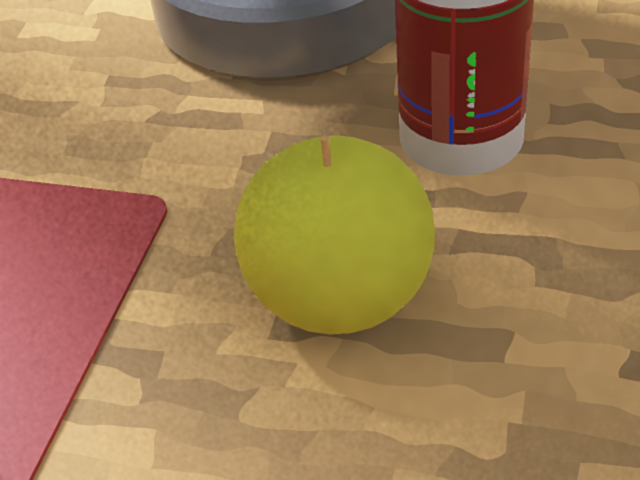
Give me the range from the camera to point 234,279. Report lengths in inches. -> Roughly 14.3 inches.
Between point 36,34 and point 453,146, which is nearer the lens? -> Point 453,146.
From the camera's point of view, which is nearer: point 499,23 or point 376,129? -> Point 499,23.
